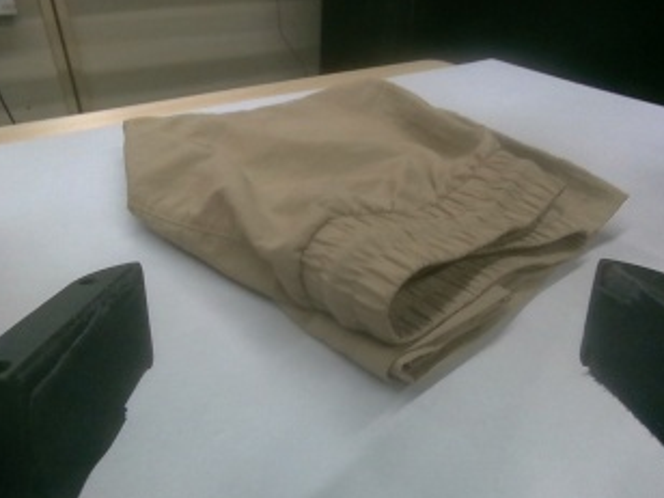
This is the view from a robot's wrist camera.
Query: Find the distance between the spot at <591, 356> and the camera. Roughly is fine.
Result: Somewhere near 10 centimeters.
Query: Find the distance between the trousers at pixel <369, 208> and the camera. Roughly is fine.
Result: Somewhere near 23 centimeters.
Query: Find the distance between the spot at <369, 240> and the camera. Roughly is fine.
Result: Somewhere near 19 centimeters.
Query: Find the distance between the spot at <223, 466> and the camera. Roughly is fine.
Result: Somewhere near 15 centimeters.
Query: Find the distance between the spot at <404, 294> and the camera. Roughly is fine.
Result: Somewhere near 19 centimeters.
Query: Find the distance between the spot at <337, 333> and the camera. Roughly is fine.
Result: Somewhere near 20 centimeters.
